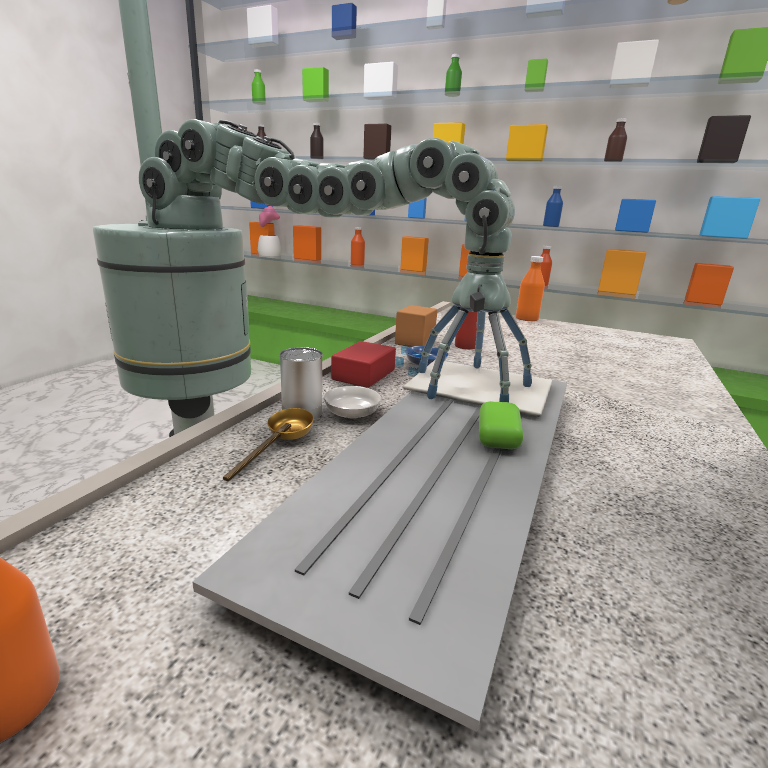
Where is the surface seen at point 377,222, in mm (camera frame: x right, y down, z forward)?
(-52, -1292, 3631)

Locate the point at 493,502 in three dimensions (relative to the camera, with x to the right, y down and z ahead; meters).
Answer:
(0.125, 0.135, 0.516)

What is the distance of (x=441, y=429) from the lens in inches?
26.81

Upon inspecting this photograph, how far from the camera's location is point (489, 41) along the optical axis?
2.930 meters

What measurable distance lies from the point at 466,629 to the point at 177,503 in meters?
0.363

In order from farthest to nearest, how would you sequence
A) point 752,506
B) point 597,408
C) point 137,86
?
point 137,86 > point 597,408 > point 752,506

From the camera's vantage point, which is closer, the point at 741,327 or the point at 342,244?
the point at 741,327

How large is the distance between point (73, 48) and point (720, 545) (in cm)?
436.7

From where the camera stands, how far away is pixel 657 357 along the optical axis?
1213mm

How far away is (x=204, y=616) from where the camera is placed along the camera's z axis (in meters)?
0.396

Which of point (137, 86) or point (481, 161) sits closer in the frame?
point (481, 161)

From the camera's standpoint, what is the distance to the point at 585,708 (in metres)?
0.338

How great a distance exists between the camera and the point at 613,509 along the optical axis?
1.872 ft

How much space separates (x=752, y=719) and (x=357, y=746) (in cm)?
29.3

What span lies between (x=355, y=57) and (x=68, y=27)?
1930mm

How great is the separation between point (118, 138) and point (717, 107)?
4050 mm

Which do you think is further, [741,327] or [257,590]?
[741,327]

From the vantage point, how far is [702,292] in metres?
2.644

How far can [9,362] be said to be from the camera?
122.96 inches

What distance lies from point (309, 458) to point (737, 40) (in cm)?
309.4

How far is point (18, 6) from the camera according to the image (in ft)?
9.150

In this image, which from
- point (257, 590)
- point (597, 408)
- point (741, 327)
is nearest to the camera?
point (257, 590)

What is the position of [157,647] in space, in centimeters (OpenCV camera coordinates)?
(-18.3, 21.3, 36.7)
